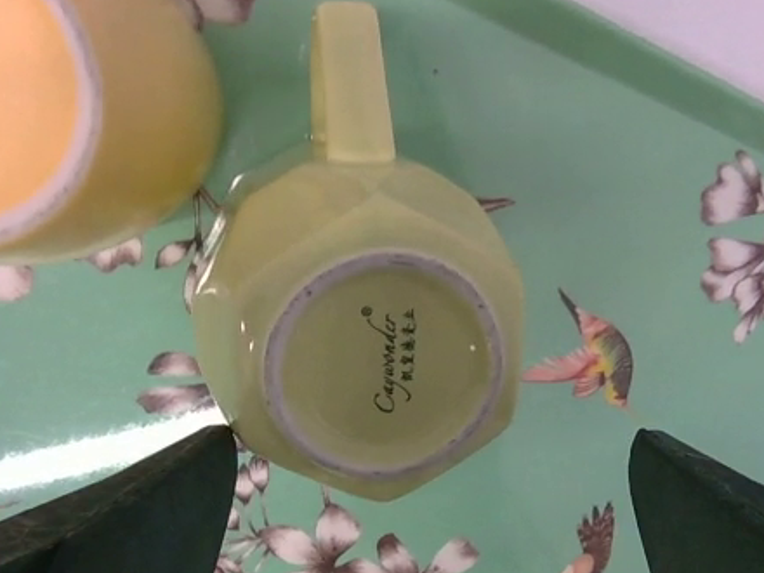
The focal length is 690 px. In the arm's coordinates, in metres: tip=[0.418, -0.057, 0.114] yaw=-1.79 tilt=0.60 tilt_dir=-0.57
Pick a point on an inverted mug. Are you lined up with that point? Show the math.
Inverted mug: at (365, 348)
Going straight down, the gripper lands at: (432, 439)
Offset right in the picture ≈ -0.015 m
Offset up in the picture ≈ 0.024 m
Picture right, in the arm's axes = (cos(yaw), sin(yaw)) = (cos(-1.79), sin(-1.79)) = (-0.217, -0.976)
Picture up, in the arm's axes = (-sin(yaw), cos(yaw)) = (0.976, -0.217)
Move = offset right * picture right + offset up * picture up = -0.015 * (-0.217, -0.976) + 0.024 * (0.976, -0.217) = (0.027, 0.009) m
Goal = tip + move = (0.418, -0.057) + (0.027, 0.009) = (0.445, -0.048) m
Length of the move = sqrt(0.027^2 + 0.009^2) = 0.028 m
Lined up (within 0.02 m)? 0.028 >= 0.02, so no
